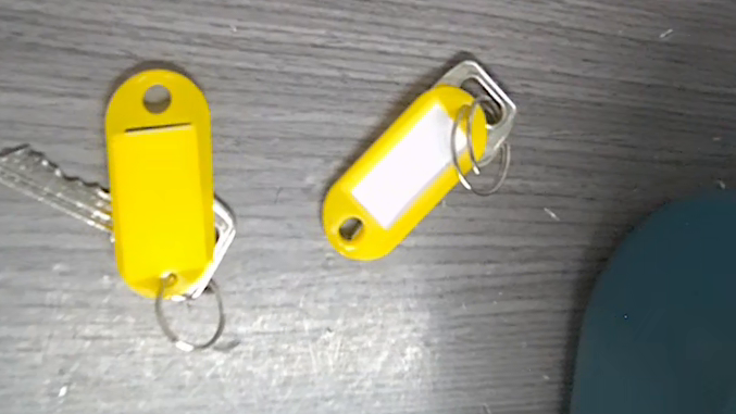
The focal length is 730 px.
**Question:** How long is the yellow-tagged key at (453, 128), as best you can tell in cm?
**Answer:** 5.6

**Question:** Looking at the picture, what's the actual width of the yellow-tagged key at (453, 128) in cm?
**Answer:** 2.2

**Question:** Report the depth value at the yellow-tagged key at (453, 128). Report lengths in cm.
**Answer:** 17.8

